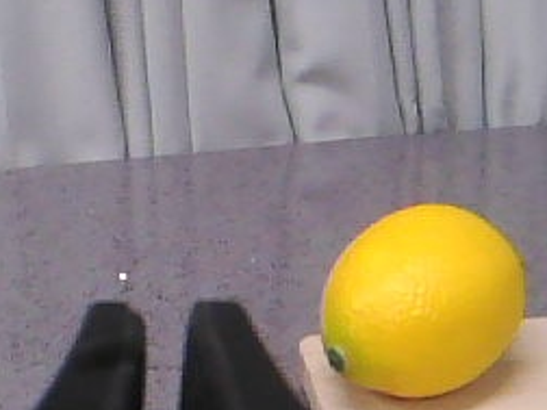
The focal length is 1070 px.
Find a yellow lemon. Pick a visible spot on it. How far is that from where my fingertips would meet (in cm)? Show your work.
Where the fingertips would meet: at (162, 377), depth ~ 11.6 cm
Yellow lemon: at (428, 285), depth ~ 38.7 cm
Forward = object depth - fingertip depth = 38.7 - 11.6 = 27.1 cm
Right of the fingertips ~ 9.5 cm
Down from the fingertips ~ 4.3 cm
Distance = sqrt(forward**2 + right**2 + down**2) = sqrt(27.1**2 + 9.5**2 + 4.3**2) = 29.0 cm
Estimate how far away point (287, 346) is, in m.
0.494
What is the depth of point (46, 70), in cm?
75.5
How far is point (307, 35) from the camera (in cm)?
77.0
